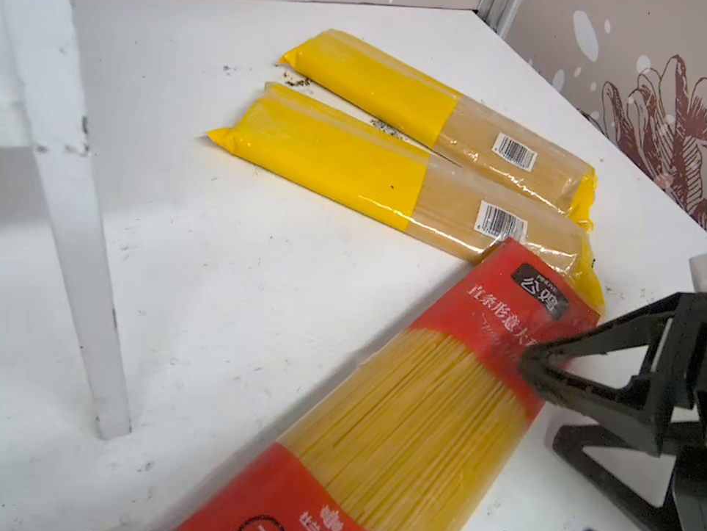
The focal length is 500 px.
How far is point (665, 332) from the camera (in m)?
0.202
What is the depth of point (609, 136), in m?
0.647
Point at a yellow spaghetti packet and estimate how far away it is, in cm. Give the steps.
Location: (433, 113)
Endpoints: (302, 45), (593, 199)
Size in the image = √((593 - 302)² + (199 - 45)²) = 329 px
Physical size ≈ 28.5 cm
Depth = focal length · physical size / size in the image = 500 · 28.5 / 329 = 43.3 cm
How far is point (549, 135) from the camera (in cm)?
53.0
